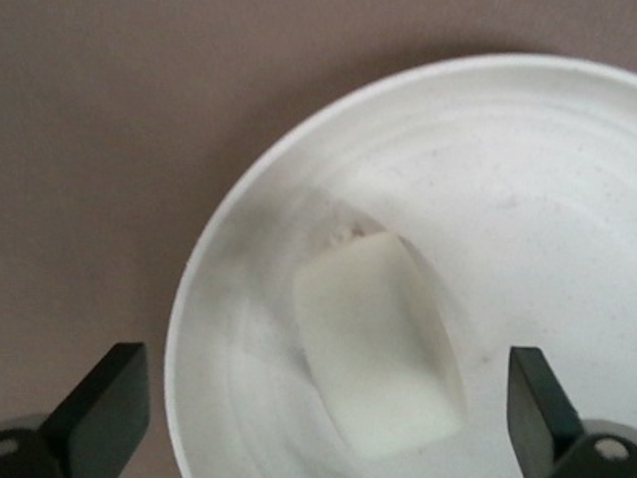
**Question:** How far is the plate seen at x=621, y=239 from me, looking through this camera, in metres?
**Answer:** 0.196 metres

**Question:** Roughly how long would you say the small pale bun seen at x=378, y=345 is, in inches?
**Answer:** 2.2 inches

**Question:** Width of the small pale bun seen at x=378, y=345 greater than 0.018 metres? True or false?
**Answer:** true

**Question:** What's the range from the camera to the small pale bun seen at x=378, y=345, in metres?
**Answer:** 0.162 metres

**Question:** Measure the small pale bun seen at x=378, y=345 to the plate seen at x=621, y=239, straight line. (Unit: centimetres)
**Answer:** 8.8 centimetres

